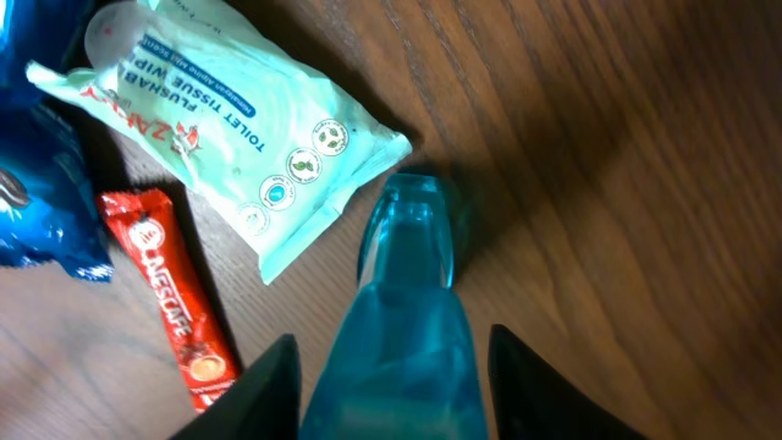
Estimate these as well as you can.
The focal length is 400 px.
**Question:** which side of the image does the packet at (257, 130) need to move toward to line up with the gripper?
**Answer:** right

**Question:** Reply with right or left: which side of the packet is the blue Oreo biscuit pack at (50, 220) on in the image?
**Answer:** left

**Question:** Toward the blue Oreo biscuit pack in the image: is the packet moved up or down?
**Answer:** down

